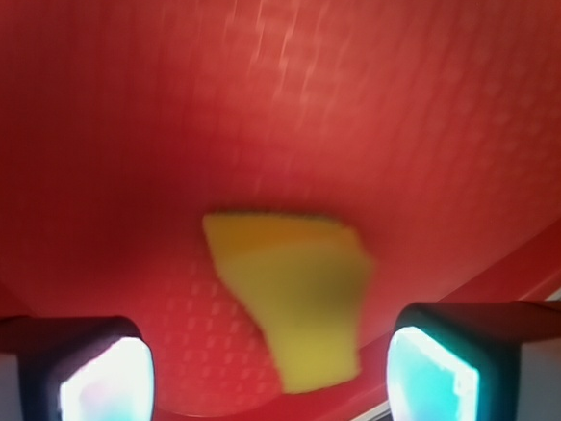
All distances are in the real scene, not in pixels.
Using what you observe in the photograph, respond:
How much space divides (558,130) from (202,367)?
0.553 feet

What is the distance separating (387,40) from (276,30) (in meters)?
0.033

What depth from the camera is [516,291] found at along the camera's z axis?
12.5 centimetres

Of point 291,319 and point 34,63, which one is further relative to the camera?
point 291,319

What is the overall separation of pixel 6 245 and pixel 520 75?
0.182 meters

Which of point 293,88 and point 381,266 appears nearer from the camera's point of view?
point 293,88

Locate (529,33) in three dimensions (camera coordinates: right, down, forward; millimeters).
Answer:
(83, -59, 100)

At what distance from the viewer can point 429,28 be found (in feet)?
0.308

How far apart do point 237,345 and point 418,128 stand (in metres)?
0.105

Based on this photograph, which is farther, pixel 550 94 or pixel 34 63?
pixel 550 94

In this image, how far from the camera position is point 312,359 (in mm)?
120

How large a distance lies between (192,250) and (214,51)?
0.062 m

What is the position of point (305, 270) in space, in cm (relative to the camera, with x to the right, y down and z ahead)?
(0.8, 1.9, 10.3)

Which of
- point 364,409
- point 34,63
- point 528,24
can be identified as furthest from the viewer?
point 364,409

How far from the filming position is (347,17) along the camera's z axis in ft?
0.292

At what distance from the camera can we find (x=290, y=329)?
0.366ft

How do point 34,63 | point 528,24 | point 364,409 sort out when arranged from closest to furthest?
1. point 34,63
2. point 528,24
3. point 364,409

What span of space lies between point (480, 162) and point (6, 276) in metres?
0.173

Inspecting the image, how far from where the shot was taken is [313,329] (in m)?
0.114

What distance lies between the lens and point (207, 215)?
0.338ft

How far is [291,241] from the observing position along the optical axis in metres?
0.100

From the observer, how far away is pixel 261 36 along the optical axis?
87 mm

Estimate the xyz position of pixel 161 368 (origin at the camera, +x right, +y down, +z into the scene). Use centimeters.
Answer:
(-4.9, 6.5, 12.4)
